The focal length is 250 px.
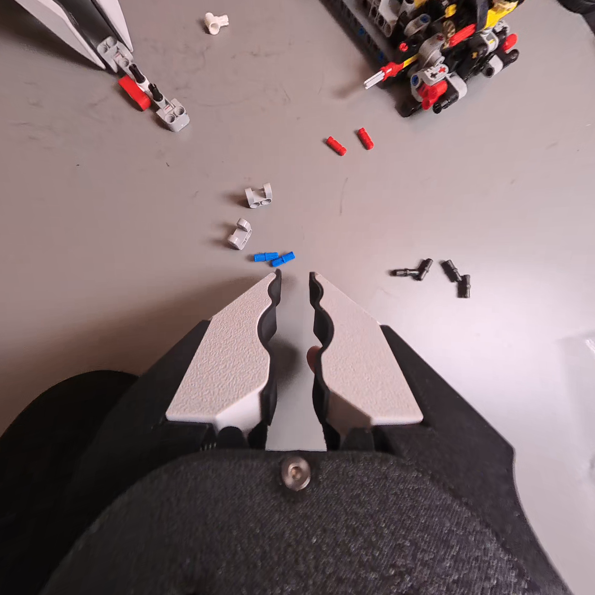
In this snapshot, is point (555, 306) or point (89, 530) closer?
point (89, 530)

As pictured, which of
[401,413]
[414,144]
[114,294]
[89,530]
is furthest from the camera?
[414,144]

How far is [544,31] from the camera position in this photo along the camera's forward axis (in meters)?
0.199

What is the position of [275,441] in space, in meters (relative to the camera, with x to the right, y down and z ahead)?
(-0.014, 0.090, 0.157)

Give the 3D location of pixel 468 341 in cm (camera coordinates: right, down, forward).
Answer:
(11.7, 3.0, 17.1)

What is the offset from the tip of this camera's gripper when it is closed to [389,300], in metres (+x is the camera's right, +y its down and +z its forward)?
(0.063, 0.016, 0.018)

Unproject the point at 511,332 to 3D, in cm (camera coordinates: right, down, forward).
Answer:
(14.9, 2.5, 17.3)

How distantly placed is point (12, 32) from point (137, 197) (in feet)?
0.476

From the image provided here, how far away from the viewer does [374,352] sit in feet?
0.269

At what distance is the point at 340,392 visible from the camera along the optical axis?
0.227 feet

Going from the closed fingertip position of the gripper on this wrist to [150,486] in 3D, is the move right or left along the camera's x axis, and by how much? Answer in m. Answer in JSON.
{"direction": "left", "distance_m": 0.028}

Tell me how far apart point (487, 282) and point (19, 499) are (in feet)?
0.988

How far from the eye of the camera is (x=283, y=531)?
42 millimetres

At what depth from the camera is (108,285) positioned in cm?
16.0

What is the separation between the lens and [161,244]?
0.164 meters

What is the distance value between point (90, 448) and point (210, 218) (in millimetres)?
142

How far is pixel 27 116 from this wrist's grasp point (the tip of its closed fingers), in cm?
21.0

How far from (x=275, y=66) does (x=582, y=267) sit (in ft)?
0.876

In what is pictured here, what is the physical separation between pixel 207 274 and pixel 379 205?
0.128 meters

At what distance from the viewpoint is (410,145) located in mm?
183

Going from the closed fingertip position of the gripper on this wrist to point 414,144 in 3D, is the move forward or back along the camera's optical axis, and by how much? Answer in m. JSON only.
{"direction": "forward", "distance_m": 0.030}

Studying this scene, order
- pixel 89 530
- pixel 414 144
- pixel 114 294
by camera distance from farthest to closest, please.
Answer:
pixel 414 144
pixel 114 294
pixel 89 530

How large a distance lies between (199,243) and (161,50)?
0.143 metres

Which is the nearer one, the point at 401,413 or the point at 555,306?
the point at 401,413

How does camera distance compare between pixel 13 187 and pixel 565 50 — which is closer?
pixel 13 187

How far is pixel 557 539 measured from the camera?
6.34 inches

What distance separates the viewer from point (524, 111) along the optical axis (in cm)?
19.1
